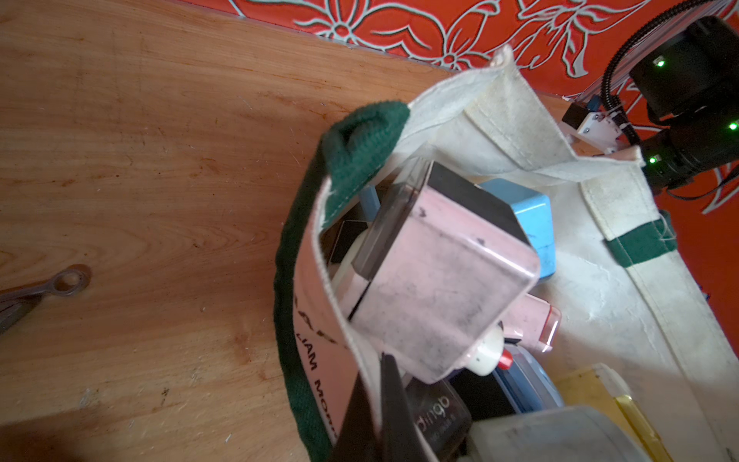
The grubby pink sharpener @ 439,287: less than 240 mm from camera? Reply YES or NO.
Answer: YES
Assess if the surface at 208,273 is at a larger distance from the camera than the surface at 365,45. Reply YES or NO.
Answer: NO
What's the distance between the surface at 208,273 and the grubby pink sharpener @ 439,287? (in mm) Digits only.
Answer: 232
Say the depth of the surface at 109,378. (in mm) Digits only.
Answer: 196
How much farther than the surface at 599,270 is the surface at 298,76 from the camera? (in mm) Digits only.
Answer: 141
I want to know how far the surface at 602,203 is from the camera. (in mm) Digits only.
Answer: 216
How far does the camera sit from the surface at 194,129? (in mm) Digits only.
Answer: 293
